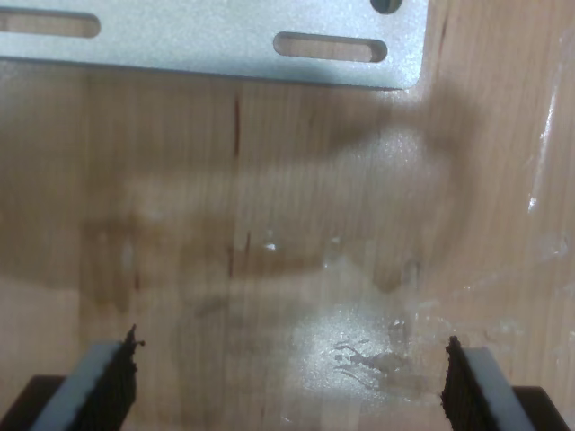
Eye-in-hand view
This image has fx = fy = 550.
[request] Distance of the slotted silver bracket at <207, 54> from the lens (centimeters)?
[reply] Measured from the camera, the slotted silver bracket at <207, 54> is 15.3cm away.
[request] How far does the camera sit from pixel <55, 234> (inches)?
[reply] Relative to the camera, pixel <55, 234> sits at a depth of 6.4in.
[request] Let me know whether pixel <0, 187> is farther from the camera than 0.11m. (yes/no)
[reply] yes
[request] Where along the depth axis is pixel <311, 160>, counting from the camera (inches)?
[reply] The distance from the camera to pixel <311, 160> is 6.5in.
